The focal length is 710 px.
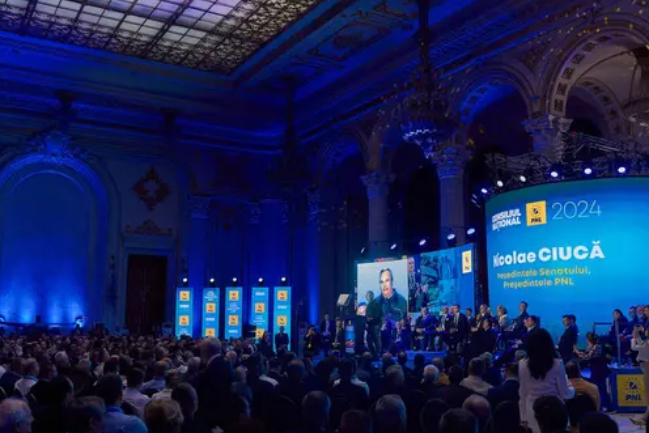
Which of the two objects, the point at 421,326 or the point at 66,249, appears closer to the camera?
the point at 421,326

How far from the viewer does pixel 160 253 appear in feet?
66.0

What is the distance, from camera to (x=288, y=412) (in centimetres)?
400

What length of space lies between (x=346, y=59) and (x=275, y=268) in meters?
6.92

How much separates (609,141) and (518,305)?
3169mm

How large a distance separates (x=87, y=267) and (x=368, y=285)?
8.01 meters

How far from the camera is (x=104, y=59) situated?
17.7 meters

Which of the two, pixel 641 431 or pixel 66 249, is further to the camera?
pixel 66 249

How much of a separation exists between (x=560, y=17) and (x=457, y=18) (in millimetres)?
2422

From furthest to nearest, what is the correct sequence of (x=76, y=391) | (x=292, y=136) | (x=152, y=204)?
1. (x=152, y=204)
2. (x=292, y=136)
3. (x=76, y=391)

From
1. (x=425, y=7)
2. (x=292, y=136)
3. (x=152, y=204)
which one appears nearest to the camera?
(x=425, y=7)

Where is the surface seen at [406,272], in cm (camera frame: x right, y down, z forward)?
(176, 121, 1533)

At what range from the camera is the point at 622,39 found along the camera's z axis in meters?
12.1

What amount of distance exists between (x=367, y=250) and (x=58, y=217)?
827cm

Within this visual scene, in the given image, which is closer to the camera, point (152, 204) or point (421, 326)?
point (421, 326)

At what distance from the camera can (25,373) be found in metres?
6.20

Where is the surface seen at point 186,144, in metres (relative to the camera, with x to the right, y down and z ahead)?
(-3.89, -2.03, 20.23)

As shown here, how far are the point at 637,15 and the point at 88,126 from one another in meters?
13.7

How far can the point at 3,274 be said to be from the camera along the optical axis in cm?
1826

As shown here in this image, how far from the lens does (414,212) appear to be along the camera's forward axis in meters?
19.7

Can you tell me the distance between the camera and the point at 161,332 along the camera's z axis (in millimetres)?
19304

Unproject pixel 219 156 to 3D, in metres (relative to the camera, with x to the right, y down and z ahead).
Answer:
(-3.07, -1.76, 20.91)

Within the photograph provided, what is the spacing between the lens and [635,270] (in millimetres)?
10762
